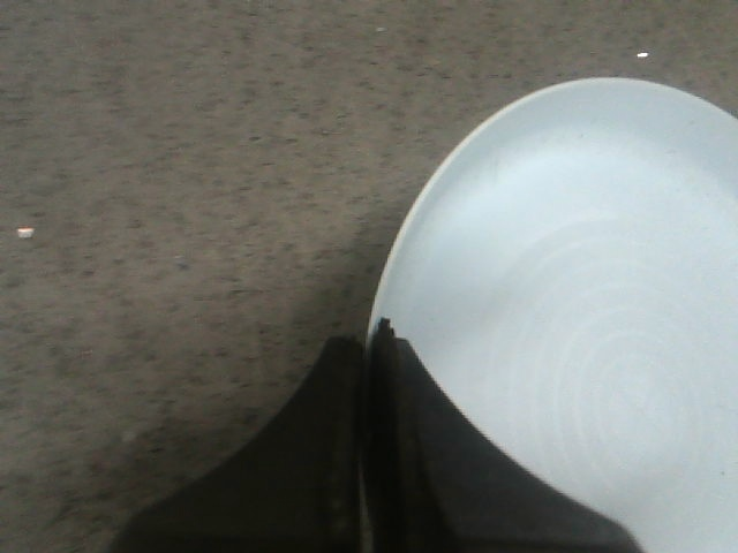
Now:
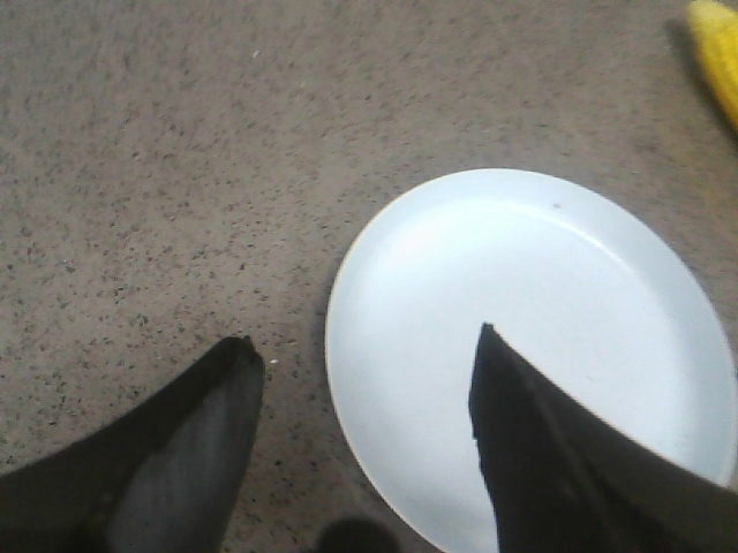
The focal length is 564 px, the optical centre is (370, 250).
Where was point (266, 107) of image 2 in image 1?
[396, 88]
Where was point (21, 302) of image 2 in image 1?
[138, 303]
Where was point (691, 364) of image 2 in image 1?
out of view
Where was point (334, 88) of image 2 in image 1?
[471, 67]
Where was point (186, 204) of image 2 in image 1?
[312, 197]
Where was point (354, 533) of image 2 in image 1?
out of view
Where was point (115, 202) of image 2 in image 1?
[236, 192]
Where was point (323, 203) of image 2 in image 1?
hidden
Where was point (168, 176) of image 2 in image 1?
[292, 165]
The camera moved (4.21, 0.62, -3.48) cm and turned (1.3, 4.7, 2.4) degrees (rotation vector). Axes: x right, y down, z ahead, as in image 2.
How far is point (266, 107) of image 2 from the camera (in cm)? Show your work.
In image 1: (396, 88)
Lens distortion: small
Corrected for the turn = (396, 88) rotated by (-1.3, -4.7, -2.4) degrees = (343, 102)
Parallax in x = 343 - 266 = 77 px
Pixels from centre = 343 - 370 = -27 px
Depth = (focal length * move right - pixels from centre * move ahead) / parallax = (564 * 4.21 - (-27) * (-3.48)) / 77 = (2374.44 - 93.96) / 77 = 2280.48 / 77 = 29.6 cm
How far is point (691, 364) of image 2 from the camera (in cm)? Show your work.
In image 1: out of view, so can't triangulate
Depth by eye: about 26.5 cm
